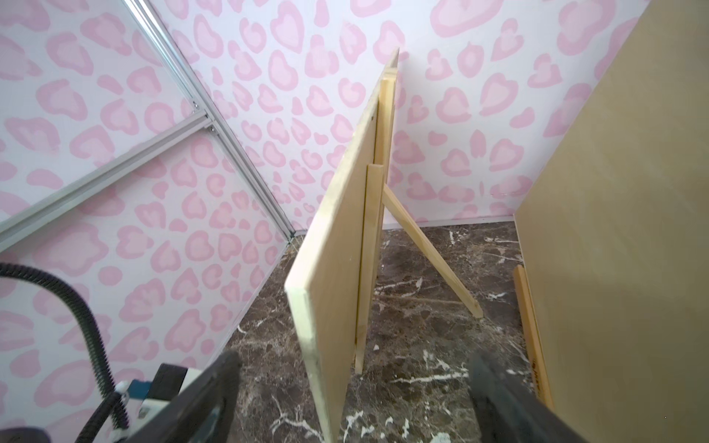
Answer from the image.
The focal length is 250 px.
**Question:** Looking at this frame, should the TCP go left to align with the pale plywood board at pixel (611, 217)?
**Answer:** Nope.

**Question:** What's the hand-relative offset to the thin wooden board at pixel (316, 268) in cm?
**Answer:** 1 cm to the left, 4 cm up and 1 cm forward.

**Question:** Along the tool's pointing axis, how far past the tip is the pale plywood board at pixel (611, 217) in cm?
**Answer:** Roughly 16 cm.

